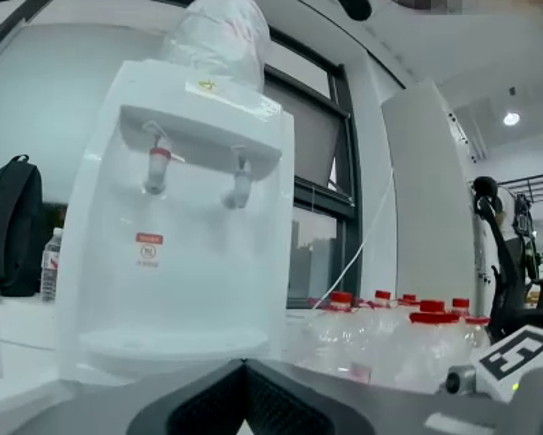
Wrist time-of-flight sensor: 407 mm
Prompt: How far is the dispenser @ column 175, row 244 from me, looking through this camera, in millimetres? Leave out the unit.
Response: 250

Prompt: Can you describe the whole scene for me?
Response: A white water dispenser with two taps stands on a white surface in front of a wall and a dark-framed window, with a plastic-looking covering on top. To its right is a group of clear plastic bottles with red caps, and to its left are a dark backpack and a small water bottle. Dark gripper parts show along the bottom edge.

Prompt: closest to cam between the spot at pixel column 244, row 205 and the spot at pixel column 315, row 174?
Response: spot at pixel column 244, row 205

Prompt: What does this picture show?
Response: It shows a robot gripper's view of a white water dispenser in an indoor room, with red-capped plastic bottles beside it.

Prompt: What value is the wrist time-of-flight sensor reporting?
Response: The wrist time-of-flight sensor reads 407 mm.

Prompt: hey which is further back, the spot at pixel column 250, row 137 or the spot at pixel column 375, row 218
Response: spot at pixel column 375, row 218

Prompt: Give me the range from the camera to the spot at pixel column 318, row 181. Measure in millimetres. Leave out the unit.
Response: 1499

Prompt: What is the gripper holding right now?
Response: Nothing that can be seen.

